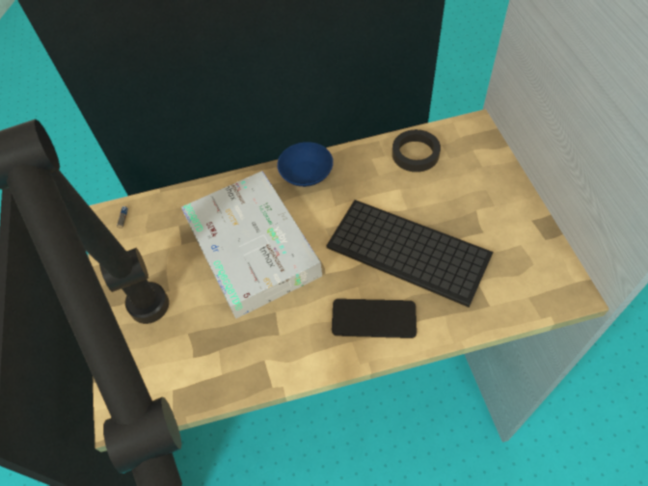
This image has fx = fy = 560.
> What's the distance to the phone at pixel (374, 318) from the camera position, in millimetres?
1048mm
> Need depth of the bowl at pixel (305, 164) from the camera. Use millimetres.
1268mm
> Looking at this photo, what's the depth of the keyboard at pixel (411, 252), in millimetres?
1115mm
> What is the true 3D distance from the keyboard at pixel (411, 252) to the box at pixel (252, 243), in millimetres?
314mm
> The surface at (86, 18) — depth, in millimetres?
1231mm
